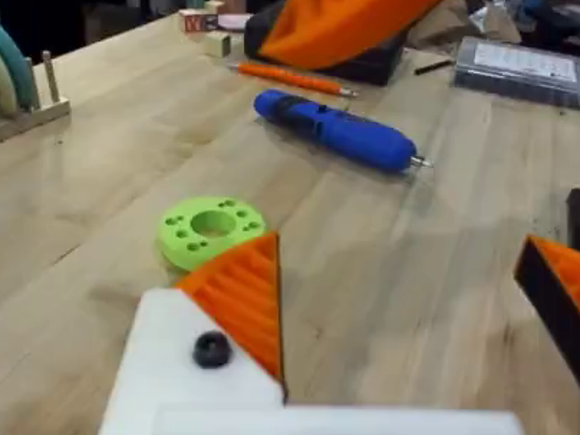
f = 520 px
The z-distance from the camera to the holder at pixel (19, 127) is 570 millimetres.
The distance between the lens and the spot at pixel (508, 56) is 880 millimetres.
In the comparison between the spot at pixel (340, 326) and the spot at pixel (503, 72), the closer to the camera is the spot at pixel (340, 326).
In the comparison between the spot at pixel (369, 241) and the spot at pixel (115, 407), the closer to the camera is the spot at pixel (115, 407).
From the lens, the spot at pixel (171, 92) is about 705 millimetres away.
